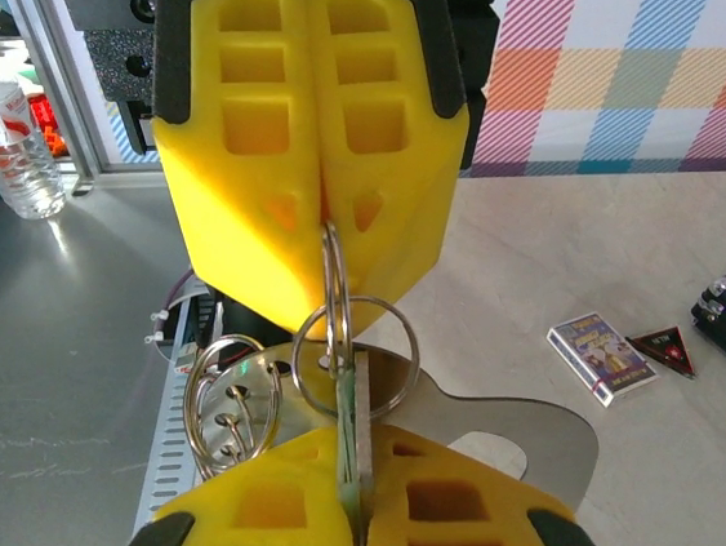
Input: Is it the spot at pixel (316, 518) or the spot at pixel (641, 520) that's closer to the camera?
Output: spot at pixel (316, 518)
Input: If you measured straight from the spot at pixel (157, 265) to the spot at pixel (384, 203) with a ruler, what would you get in millimetres?
Output: 559
Input: Please tell me the depth of the spot at pixel (384, 203) as seen from the camera. Answer in millimetres.
Output: 75
Input: How far do you reckon the spot at pixel (116, 311) is from the spot at pixel (316, 518) in millimetres?
Output: 529
Input: What is the distance between the camera and the spot at pixel (717, 131) in millimetres?
Output: 793
